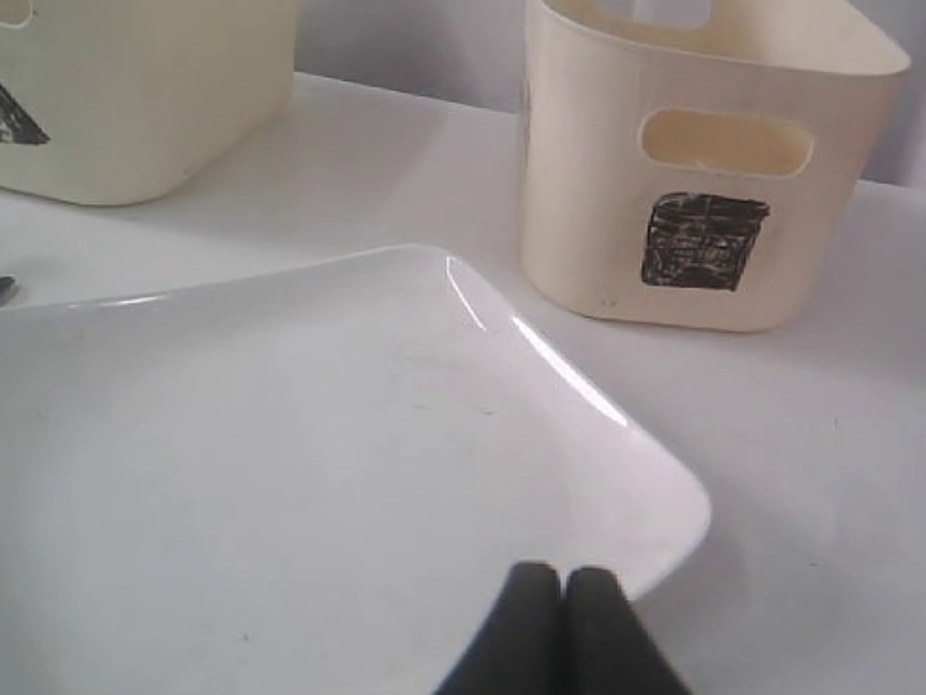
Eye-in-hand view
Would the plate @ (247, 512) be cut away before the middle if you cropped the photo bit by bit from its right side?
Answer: no
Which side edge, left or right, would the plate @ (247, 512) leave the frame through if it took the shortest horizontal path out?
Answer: left
